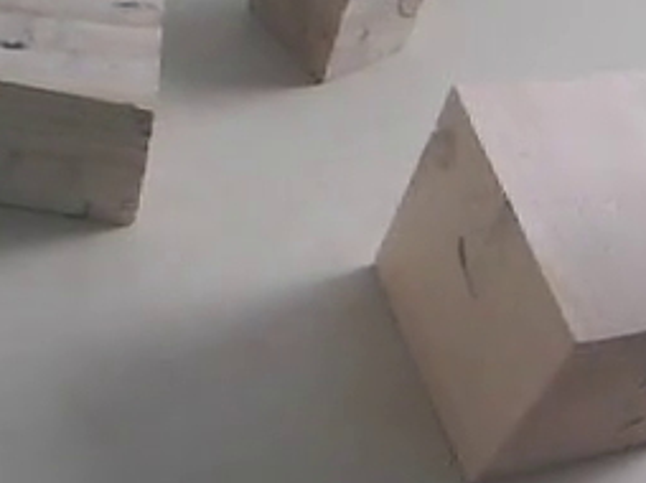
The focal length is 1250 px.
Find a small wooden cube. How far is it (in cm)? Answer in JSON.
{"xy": [583, 217], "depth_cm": 31.6}
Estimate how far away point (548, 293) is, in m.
0.302
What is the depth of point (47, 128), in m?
0.329
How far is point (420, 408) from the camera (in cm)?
36.6
